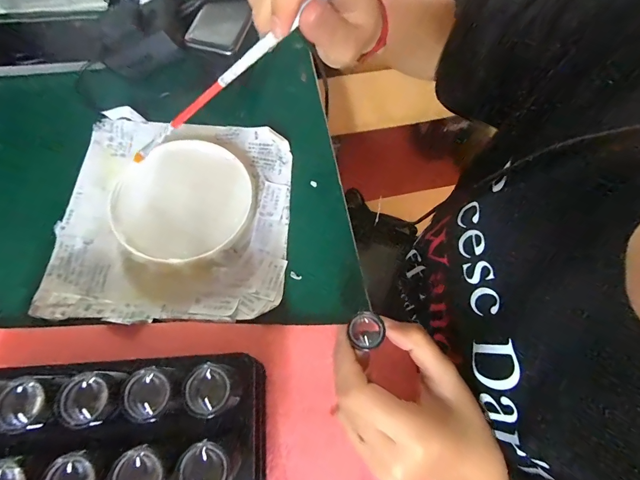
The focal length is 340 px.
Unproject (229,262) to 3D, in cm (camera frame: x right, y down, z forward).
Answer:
(-7.9, 1.9, 30.0)

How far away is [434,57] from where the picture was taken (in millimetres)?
360

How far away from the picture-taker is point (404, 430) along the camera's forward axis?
7.44 inches

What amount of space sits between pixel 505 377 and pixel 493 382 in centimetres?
1.1

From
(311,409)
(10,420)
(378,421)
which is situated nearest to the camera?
(10,420)

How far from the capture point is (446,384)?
21.4 centimetres

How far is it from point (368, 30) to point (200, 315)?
23.9 centimetres

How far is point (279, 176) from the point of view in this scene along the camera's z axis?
333 mm

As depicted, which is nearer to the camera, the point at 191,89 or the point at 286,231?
the point at 286,231

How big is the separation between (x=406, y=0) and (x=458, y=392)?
337 mm

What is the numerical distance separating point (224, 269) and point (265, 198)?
0.248 feet

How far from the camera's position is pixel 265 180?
12.92 inches

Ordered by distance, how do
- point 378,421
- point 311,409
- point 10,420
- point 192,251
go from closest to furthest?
point 10,420 < point 378,421 < point 311,409 < point 192,251

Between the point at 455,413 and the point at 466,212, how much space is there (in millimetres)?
161

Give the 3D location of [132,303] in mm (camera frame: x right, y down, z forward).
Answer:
(-151, 51, 276)

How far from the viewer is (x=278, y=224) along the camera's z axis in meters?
0.313

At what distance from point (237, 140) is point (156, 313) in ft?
0.598

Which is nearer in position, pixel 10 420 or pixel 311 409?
pixel 10 420

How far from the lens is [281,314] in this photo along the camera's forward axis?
0.275m

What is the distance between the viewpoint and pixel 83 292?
278 mm

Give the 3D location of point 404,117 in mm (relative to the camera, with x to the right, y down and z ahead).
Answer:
(217, -314, 878)

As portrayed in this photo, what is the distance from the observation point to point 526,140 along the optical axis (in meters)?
0.324
